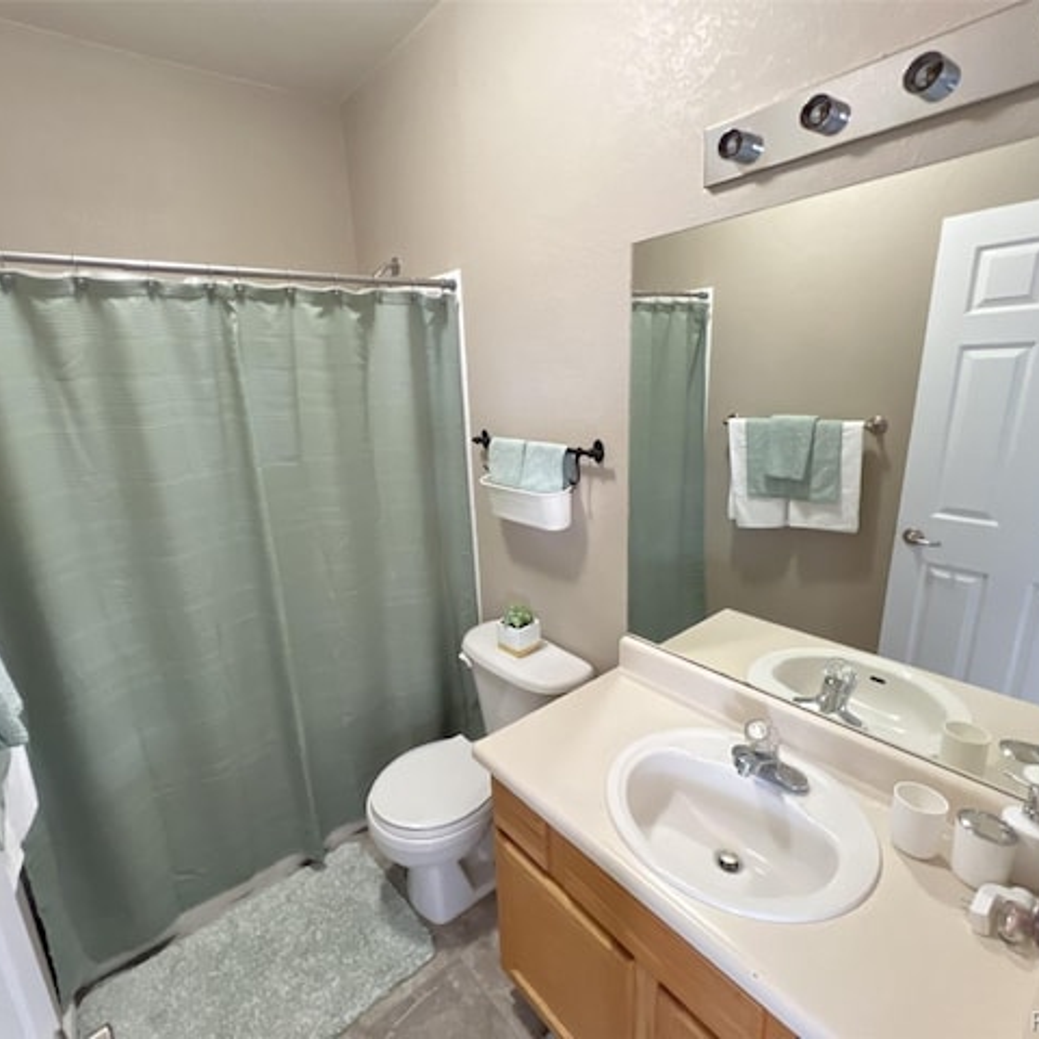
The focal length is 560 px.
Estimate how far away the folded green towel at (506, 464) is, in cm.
163.5
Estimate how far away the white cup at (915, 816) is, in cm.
88.3
